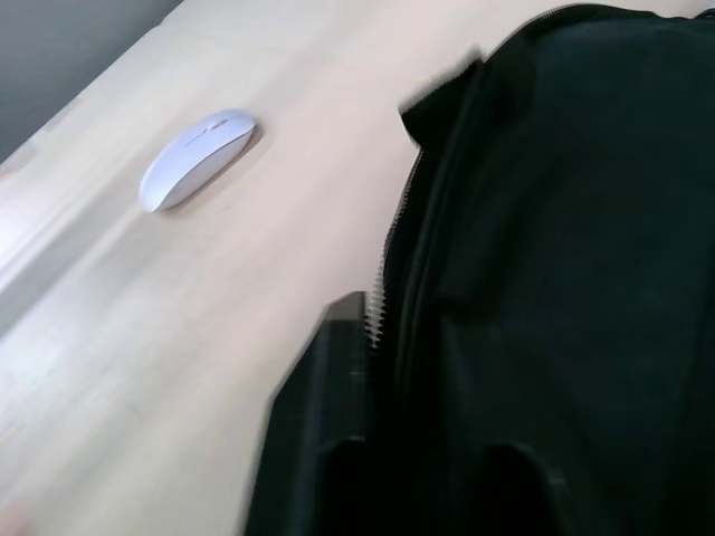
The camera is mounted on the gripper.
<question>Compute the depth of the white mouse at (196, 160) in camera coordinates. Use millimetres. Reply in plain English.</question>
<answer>The distance from the camera to the white mouse at (196, 160) is 326 mm.</answer>
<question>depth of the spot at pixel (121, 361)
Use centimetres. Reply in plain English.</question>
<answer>Along the camera's viewing axis, the spot at pixel (121, 361) is 24.7 cm out.</answer>
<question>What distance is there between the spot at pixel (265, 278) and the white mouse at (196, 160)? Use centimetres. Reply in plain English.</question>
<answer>The vector from the spot at pixel (265, 278) to the white mouse at (196, 160) has a length of 14.1 cm.</answer>
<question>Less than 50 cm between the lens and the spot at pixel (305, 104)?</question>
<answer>Yes</answer>
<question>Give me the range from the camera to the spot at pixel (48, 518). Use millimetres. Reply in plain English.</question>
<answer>The spot at pixel (48, 518) lies at roughly 205 mm from the camera.</answer>
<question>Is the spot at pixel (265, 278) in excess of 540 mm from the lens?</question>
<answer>No</answer>
